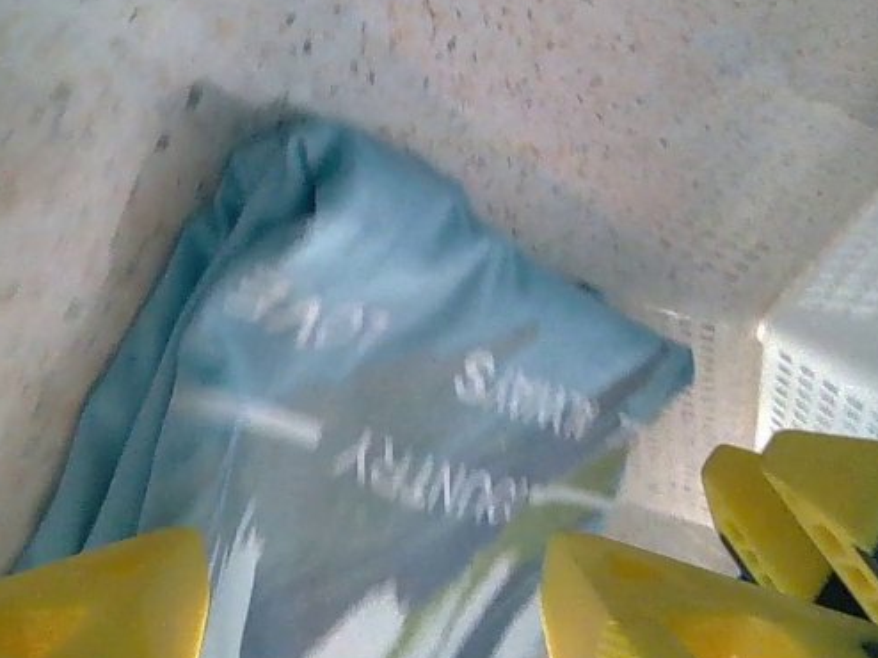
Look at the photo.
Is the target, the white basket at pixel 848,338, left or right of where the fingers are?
right
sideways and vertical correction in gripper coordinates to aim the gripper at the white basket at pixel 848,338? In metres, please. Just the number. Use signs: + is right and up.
0.246, -0.101
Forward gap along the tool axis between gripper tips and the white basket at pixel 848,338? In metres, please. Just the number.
0.248
